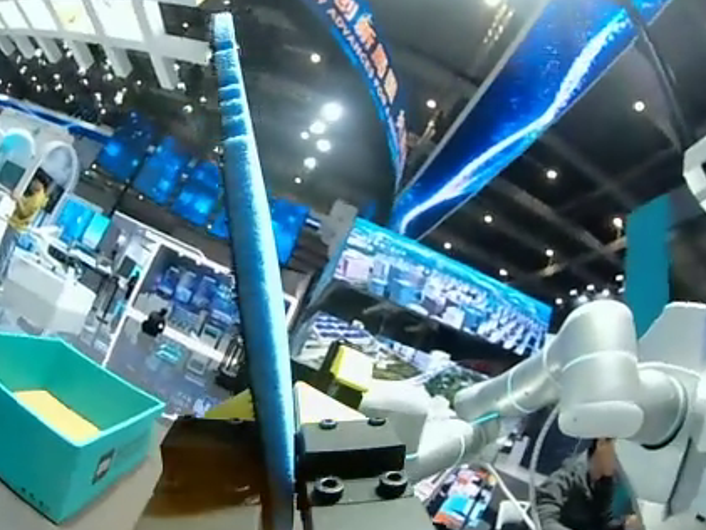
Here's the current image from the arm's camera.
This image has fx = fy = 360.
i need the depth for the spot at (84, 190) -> Roughly 557.7 cm from the viewpoint.
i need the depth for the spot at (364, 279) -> Roughly 264.6 cm from the viewpoint.
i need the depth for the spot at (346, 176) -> Roughly 634.9 cm from the viewpoint.
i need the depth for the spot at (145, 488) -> Roughly 45.8 cm from the viewpoint.
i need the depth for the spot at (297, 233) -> Roughly 680.2 cm from the viewpoint.
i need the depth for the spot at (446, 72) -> Roughly 411.7 cm from the viewpoint.
